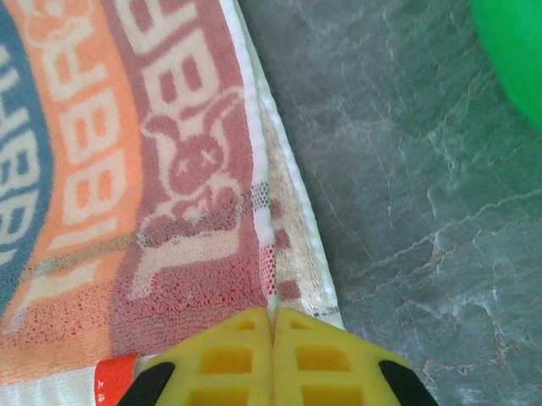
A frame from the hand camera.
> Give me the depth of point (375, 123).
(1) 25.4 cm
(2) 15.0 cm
2
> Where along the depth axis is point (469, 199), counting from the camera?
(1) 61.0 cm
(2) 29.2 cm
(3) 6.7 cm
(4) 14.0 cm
4
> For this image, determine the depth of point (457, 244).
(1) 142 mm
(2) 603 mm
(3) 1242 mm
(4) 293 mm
1
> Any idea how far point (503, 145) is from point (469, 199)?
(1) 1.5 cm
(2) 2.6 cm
2
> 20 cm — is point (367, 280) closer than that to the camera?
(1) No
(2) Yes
2
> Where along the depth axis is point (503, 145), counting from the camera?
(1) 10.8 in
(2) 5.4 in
2
